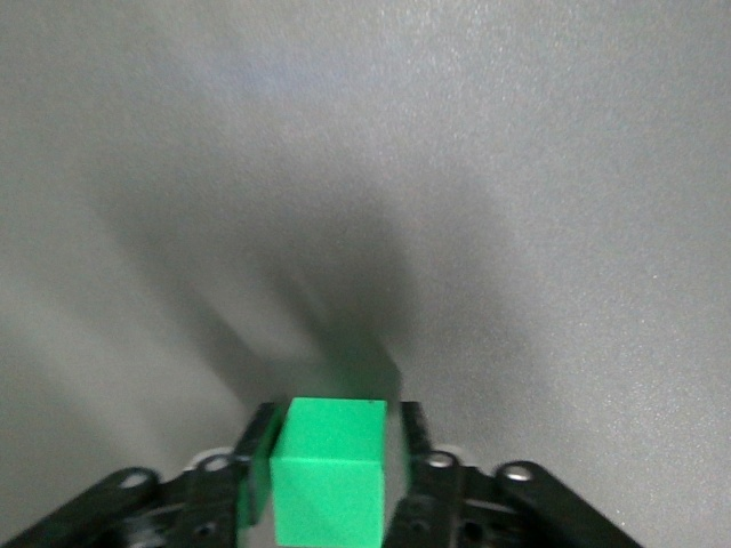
| the point at (98, 69) distance from lens (mm) | 135 |
| depth to the point at (370, 155) (mm) | 138 |
| camera proximity the point at (597, 201) vs the point at (687, 476) | point at (597, 201) |
| camera range to the point at (31, 219) (mm) | 149 |
| d(the point at (597, 201), the point at (98, 69)) (mm) | 160 |
| Euclidean the point at (31, 219)–the point at (248, 405) (mm) | 98 |
| the point at (248, 405) depth from viewpoint (mm) | 164 |
